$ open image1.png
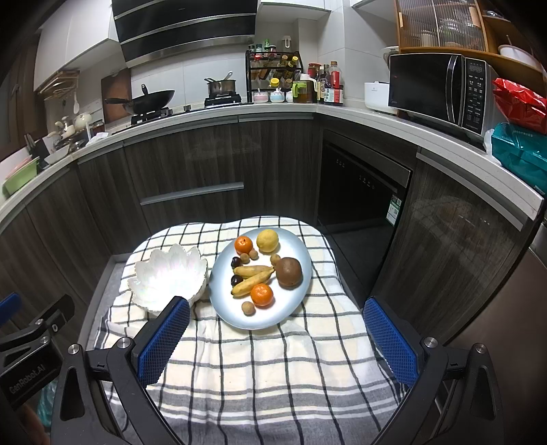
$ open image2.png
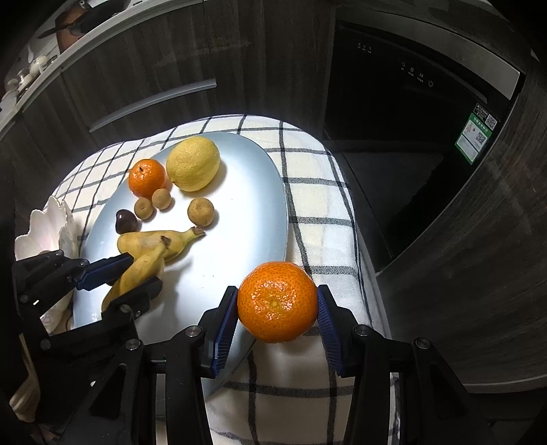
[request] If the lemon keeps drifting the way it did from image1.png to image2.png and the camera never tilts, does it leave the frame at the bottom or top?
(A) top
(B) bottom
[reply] (A)
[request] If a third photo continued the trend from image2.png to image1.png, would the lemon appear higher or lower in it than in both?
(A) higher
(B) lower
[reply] (B)
